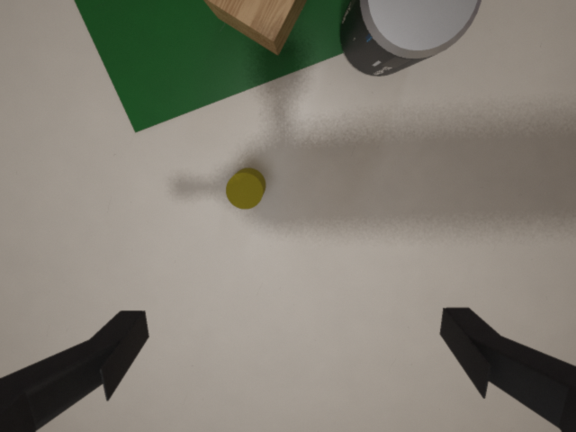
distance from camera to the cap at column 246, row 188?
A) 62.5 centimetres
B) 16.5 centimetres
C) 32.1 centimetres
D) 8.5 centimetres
C
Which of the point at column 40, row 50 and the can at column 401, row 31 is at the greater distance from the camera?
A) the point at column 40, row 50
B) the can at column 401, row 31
A
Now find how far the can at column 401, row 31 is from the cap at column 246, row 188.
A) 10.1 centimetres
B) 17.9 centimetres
B
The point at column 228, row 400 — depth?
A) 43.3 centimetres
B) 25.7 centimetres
A
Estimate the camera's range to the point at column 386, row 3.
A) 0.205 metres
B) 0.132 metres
A
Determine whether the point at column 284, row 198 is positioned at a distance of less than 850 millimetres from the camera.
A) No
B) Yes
B
